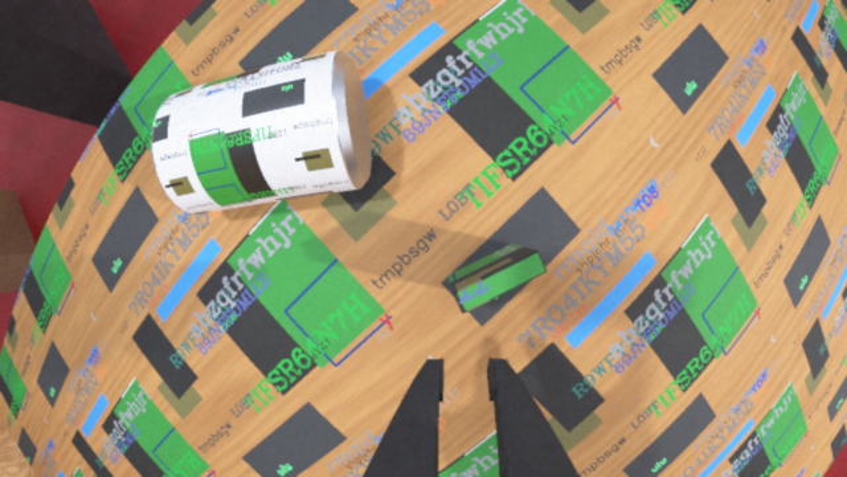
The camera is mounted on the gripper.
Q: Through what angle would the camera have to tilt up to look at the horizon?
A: 88 deg
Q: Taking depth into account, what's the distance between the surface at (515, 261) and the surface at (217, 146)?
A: 14.7 cm
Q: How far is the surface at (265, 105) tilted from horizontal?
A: 4 deg
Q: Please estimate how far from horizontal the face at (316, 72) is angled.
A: 24 deg
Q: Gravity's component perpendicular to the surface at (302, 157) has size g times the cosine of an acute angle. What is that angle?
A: 39 deg
